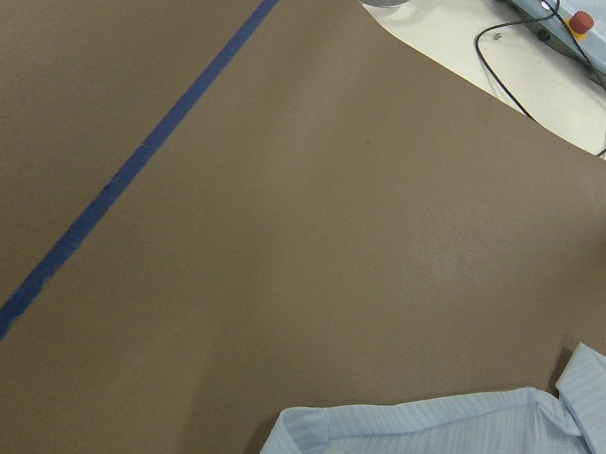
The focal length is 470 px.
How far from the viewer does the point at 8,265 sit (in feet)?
0.781

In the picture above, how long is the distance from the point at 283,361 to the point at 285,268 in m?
0.055

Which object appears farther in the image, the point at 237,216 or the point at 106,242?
the point at 237,216

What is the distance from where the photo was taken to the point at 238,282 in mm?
270

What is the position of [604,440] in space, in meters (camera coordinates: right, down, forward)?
(0.189, 0.134, 0.286)

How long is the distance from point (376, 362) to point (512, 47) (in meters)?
0.526

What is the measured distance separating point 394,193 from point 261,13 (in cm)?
17.5

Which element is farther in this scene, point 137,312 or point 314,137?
point 314,137

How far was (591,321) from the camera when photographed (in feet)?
1.086

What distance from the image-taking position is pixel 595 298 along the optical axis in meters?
0.342

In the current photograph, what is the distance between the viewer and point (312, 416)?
24.7cm

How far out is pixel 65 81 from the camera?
0.291 m

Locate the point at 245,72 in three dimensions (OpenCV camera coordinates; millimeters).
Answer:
(-41, -110, 335)

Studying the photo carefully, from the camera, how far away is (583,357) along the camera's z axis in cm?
30.8

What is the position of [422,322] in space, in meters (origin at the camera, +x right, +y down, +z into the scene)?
(0.076, 0.060, 0.293)

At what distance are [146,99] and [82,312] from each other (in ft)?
0.464

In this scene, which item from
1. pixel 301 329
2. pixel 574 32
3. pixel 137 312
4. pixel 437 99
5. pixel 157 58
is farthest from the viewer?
pixel 574 32

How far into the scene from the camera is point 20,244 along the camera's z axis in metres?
0.244

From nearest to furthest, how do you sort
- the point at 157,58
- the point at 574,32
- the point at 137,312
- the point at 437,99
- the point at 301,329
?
the point at 137,312, the point at 301,329, the point at 157,58, the point at 437,99, the point at 574,32

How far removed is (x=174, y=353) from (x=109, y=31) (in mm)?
219

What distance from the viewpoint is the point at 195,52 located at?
330 millimetres

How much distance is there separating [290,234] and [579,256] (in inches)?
9.04

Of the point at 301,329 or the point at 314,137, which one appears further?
the point at 314,137
